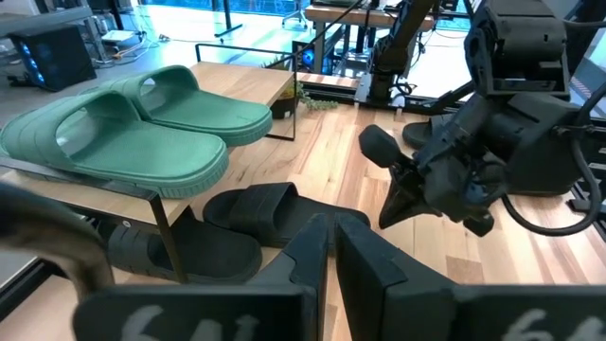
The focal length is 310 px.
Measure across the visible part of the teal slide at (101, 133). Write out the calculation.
Physical size ≈ 20.2 cm
Edge pixels: (24, 114), (227, 166)
Size in pixels = sqrt((227 - 24)^2 + (166 - 114)^2) = 210 px
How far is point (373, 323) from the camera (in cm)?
6.6
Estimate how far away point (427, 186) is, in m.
0.318
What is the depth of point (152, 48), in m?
3.744
